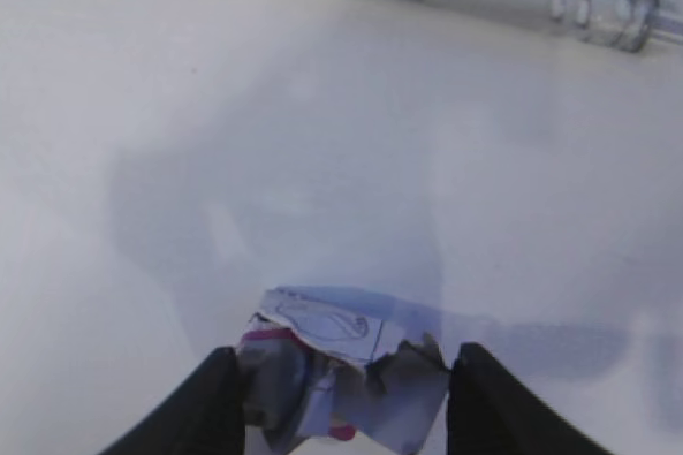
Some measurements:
(1) I'm trying to aim at the silver pen — tell me the sideways and up/down shift. Tell me briefly.
Solution: It needs 5.1cm right and 6.8cm up.
(2) Report the distance the silver pen lies ahead of the fingertips along the gripper's heading. Tell me briefly.
Solution: Looks like 1.2cm.
